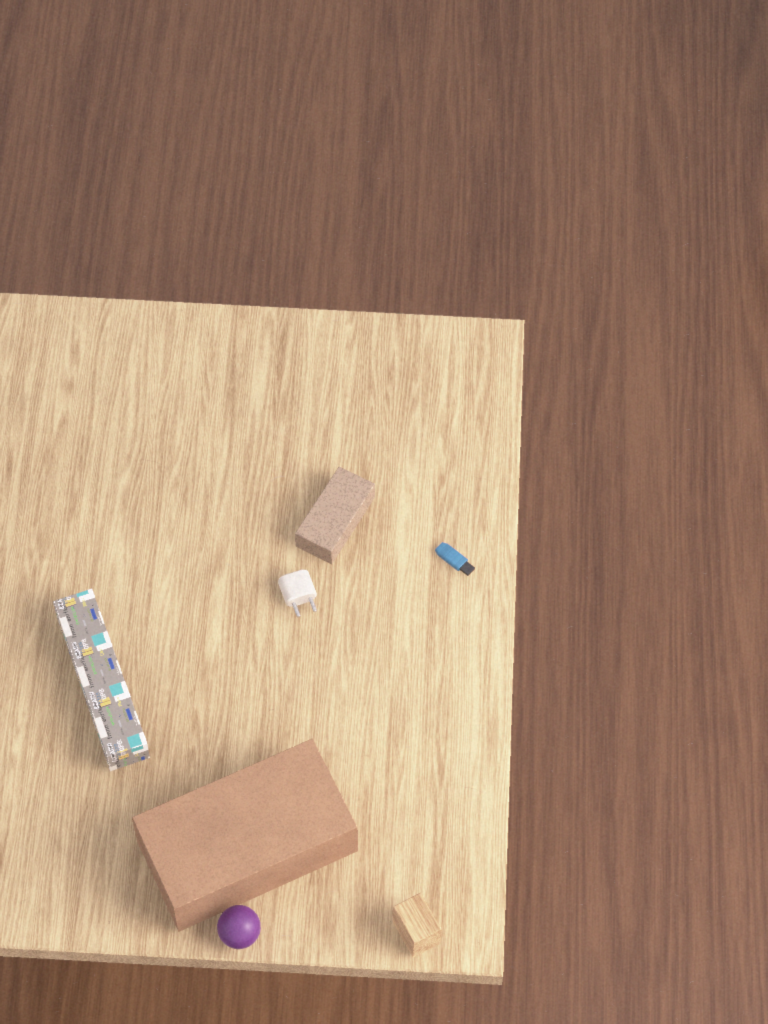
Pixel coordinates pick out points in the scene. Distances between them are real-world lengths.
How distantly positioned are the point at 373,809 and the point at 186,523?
0.398 metres

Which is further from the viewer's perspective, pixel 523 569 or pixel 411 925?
pixel 523 569

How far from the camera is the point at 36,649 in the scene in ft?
8.226

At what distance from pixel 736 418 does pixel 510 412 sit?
2.924 ft

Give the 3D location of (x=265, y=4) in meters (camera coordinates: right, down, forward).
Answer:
(-0.196, -0.838, 3.851)

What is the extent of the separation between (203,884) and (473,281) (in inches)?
59.04

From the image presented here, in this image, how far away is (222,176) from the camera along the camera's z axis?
3676 millimetres

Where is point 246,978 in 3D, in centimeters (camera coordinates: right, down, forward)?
(-17.9, 60.8, 303.8)

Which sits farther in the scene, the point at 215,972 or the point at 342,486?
the point at 215,972

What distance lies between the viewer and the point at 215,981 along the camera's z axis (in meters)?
3.036

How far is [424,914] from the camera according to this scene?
2318 mm

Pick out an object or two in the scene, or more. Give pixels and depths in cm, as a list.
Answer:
- plug (454, 558): 255.7 cm

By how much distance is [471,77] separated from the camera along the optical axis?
3.779 metres

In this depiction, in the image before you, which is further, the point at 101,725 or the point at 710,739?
the point at 710,739

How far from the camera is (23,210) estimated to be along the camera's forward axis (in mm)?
3640

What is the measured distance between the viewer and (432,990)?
303.3cm

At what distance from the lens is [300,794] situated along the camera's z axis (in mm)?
2355

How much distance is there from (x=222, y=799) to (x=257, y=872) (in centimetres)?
8.6
